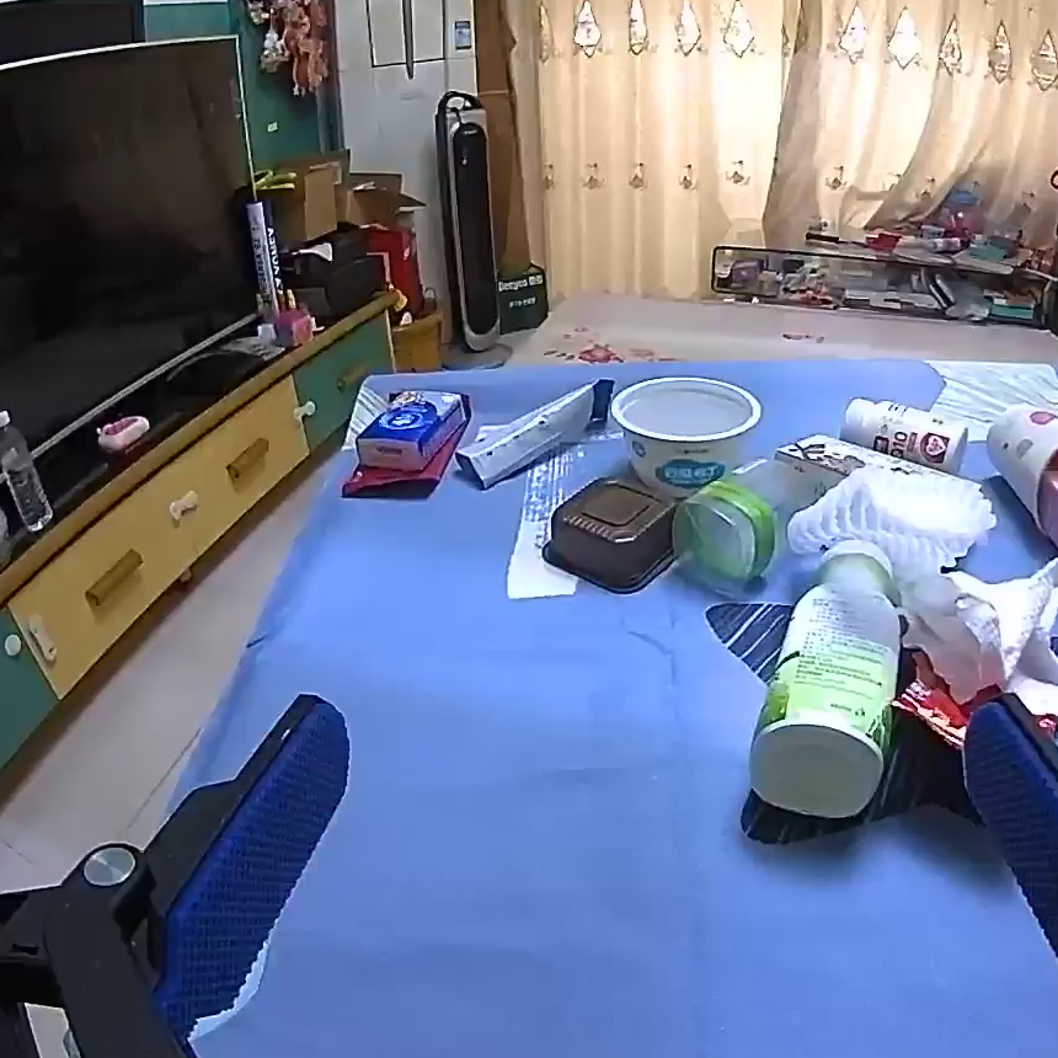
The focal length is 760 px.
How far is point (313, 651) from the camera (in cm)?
40.9
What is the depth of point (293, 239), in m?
2.01
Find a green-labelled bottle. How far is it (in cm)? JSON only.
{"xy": [832, 674], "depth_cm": 31.4}
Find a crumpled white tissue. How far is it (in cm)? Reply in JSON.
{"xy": [992, 625], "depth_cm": 32.7}
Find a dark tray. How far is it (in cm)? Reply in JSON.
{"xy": [610, 533], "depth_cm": 45.2}
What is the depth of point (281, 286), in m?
2.01
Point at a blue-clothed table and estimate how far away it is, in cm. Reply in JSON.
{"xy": [530, 859], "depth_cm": 29.9}
